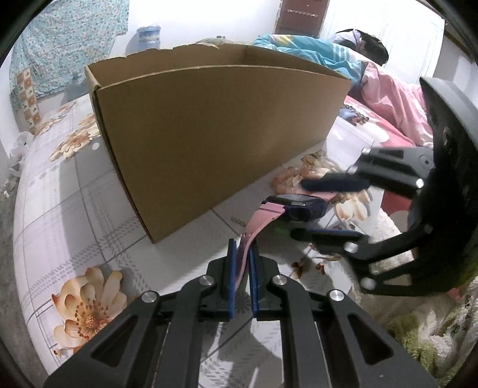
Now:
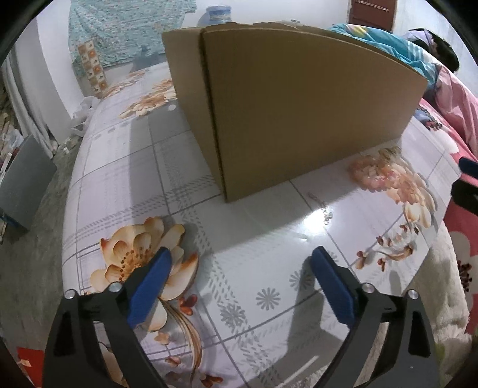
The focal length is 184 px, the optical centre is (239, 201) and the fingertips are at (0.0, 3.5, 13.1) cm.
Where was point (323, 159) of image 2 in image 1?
[242, 181]
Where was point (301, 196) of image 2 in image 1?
[225, 222]
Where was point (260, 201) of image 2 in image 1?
[186, 236]
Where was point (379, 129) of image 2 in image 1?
[301, 138]
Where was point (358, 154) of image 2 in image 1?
[280, 167]
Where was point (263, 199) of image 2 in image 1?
[188, 233]
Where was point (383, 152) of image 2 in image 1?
[306, 159]
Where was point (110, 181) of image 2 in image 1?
[48, 233]
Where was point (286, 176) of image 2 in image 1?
[207, 206]
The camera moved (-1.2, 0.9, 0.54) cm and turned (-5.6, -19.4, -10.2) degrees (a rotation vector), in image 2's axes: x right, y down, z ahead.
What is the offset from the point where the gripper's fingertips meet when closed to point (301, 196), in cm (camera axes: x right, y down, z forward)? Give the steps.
In image 1: (225, 222)
Lens distortion: too large to triangulate
Depth by eye: about 14.0 cm
Right of the camera: about 4.9 cm
Down from the camera: about -0.4 cm
From the fingertips = (right, down, depth) - fingertips = (4.9, -0.4, 14.0) - (0.0, 3.5, 13.1) = (4.9, -3.9, 0.9) cm
Between the fingers? no
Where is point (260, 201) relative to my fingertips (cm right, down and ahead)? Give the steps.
In image 1: (186, 236)
Lens distortion: too large to triangulate
Depth by eye: about 13.8 cm
Right of the camera = (x - centre x) * depth / focal length = (260 - 239) * 13.8 / 184 = 1.6 cm
Down from the camera = (y - centre y) * depth / focal length = (201 - 201) * 13.8 / 184 = 0.0 cm
From the fingertips = (right, down, depth) - fingertips = (1.6, 0.0, 13.8) - (0.0, 3.5, 13.1) = (1.6, -3.5, 0.7) cm
Between the fingers? no
